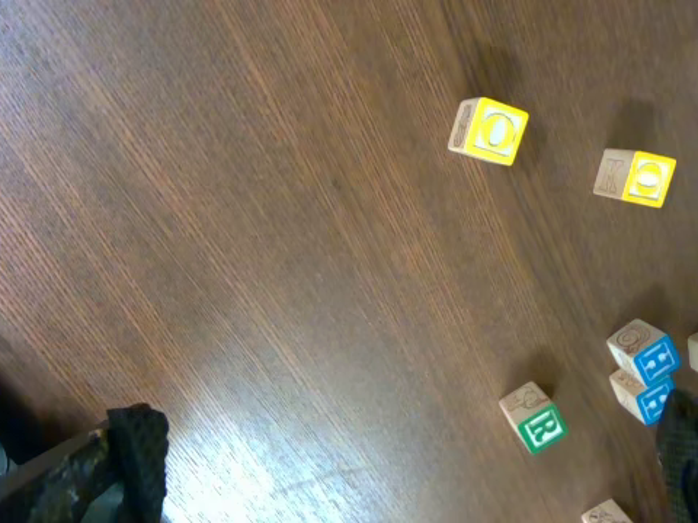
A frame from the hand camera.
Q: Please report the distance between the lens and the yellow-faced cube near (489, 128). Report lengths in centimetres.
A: approximately 25.7 cm
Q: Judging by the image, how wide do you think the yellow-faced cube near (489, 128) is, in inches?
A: approximately 1.5 in
